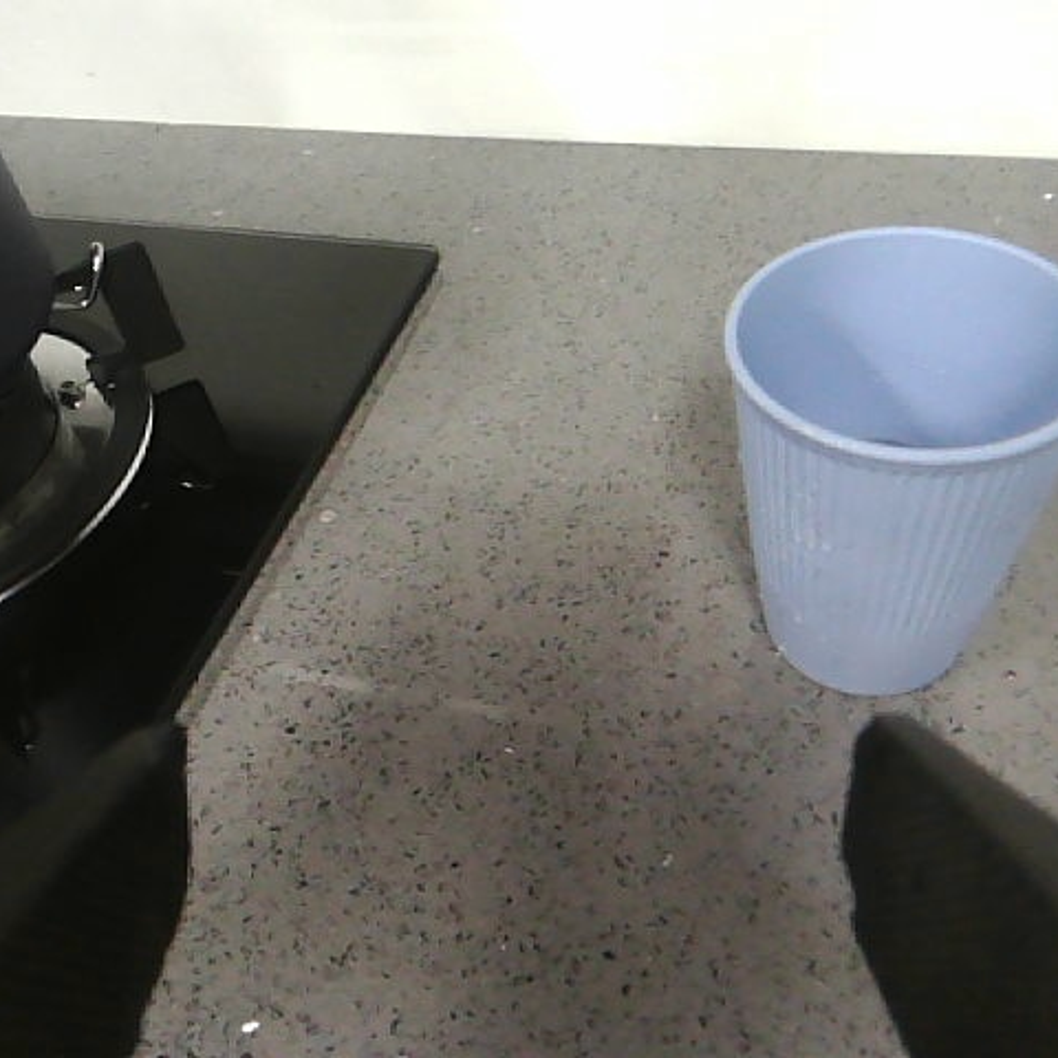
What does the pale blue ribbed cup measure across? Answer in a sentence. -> For the pale blue ribbed cup, the width is 3 in.
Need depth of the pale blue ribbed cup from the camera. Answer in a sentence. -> The distance between the lens and the pale blue ribbed cup is 11 in.
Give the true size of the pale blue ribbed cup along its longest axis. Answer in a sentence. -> The actual length of the pale blue ribbed cup is close to 5 in.
